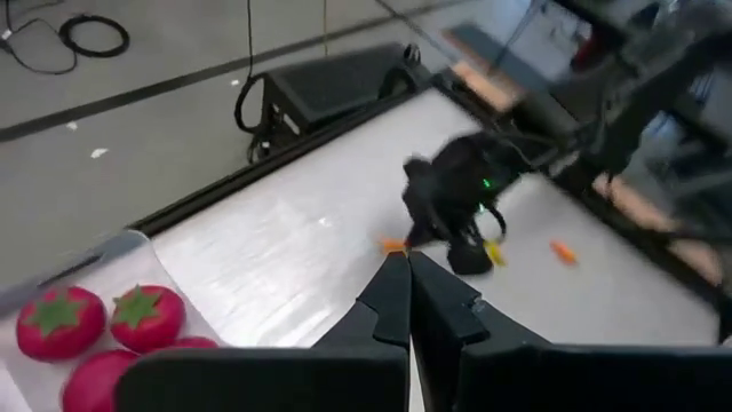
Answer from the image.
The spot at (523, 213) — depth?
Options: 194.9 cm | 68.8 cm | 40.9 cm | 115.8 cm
68.8 cm
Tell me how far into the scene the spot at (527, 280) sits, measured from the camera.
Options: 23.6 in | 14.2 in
23.6 in
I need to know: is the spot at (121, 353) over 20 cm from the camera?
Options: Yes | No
Yes
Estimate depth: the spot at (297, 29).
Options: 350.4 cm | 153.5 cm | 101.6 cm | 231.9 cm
231.9 cm
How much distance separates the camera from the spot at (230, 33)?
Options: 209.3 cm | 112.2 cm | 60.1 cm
209.3 cm
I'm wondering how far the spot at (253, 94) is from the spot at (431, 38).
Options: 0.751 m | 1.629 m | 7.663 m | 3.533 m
1.629 m
